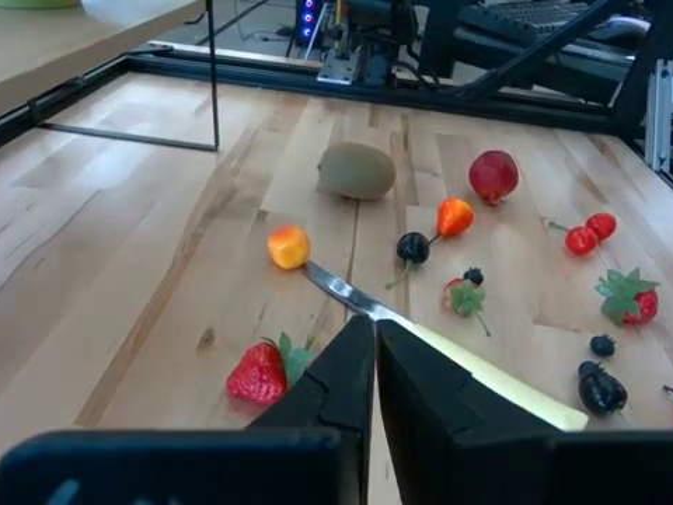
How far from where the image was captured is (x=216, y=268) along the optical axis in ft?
1.093

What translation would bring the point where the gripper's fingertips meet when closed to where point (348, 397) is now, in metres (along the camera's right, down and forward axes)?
(-0.008, 0.001, -0.043)

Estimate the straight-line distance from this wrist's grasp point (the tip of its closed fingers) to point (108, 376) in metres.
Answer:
0.201

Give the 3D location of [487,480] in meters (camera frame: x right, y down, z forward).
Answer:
(0.016, 0.024, 0.048)

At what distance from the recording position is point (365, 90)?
2.152 feet

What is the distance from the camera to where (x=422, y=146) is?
554 mm

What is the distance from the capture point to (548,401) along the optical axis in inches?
9.95

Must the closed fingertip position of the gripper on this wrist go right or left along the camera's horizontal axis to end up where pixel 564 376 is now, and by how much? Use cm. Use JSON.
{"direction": "right", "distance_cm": 13.4}

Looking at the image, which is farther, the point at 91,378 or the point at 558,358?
the point at 558,358

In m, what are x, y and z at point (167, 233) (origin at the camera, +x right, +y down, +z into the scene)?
(-0.135, -0.015, 0.360)

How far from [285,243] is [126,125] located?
1.015 ft

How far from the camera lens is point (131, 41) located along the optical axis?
28.6cm

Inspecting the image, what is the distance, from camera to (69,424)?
22.4 centimetres

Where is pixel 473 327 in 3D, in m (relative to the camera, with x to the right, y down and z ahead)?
(0.093, 0.051, 0.310)

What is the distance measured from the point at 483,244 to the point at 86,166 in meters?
0.377

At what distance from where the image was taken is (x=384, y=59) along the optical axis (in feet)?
2.124

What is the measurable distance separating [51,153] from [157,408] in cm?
33.5

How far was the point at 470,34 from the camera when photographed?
0.824 m

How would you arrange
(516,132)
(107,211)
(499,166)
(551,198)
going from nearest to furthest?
1. (107,211)
2. (499,166)
3. (551,198)
4. (516,132)

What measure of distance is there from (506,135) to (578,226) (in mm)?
260

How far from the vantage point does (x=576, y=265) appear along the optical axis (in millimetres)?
384

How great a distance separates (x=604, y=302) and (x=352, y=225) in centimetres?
20.5

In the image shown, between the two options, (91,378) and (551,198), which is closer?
(91,378)

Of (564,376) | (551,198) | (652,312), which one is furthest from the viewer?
(551,198)

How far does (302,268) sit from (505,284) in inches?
6.23

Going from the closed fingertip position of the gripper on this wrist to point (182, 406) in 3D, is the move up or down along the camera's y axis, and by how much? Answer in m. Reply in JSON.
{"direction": "down", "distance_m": 0.062}
